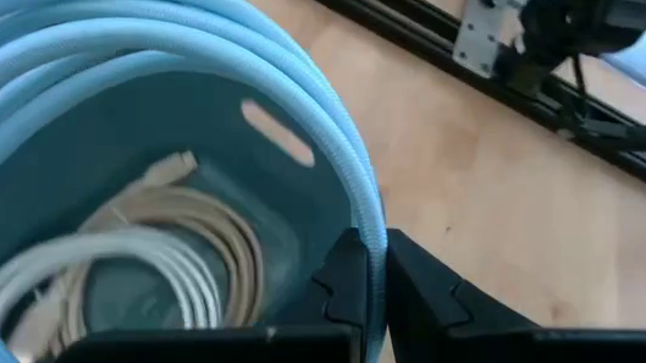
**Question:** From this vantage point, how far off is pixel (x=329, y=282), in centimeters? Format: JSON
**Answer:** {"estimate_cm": 7.4}

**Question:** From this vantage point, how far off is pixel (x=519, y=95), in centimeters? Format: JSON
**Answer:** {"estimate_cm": 45.5}

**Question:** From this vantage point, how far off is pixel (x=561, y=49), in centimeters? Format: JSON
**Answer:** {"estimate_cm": 40.0}

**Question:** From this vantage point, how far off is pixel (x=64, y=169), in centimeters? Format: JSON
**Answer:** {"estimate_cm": 24.8}

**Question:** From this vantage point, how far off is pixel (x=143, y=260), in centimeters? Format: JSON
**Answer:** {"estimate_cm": 26.7}

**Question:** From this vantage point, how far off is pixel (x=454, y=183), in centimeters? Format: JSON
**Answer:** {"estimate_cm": 39.7}

